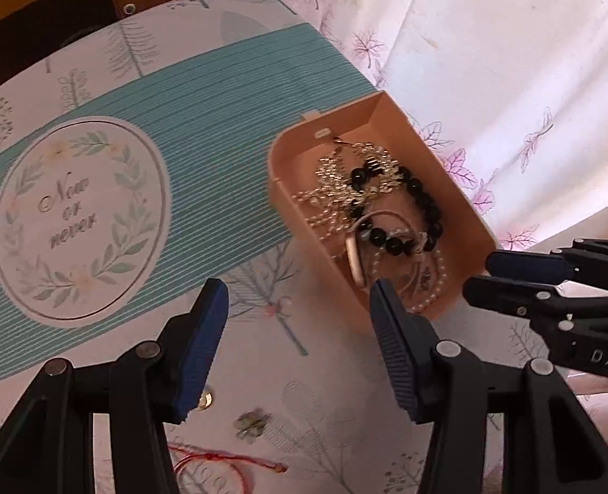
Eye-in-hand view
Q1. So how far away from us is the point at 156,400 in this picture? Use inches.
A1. I'd say 2.6 inches.

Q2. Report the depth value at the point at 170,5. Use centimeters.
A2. Approximately 33.2 centimeters.

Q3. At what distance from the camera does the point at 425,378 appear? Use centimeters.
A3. Roughly 7.2 centimeters.

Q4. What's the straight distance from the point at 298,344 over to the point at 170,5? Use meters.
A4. Around 0.440 meters.

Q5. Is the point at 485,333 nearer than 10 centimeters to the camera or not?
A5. Nope

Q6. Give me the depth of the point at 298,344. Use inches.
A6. 9.7 inches or so.

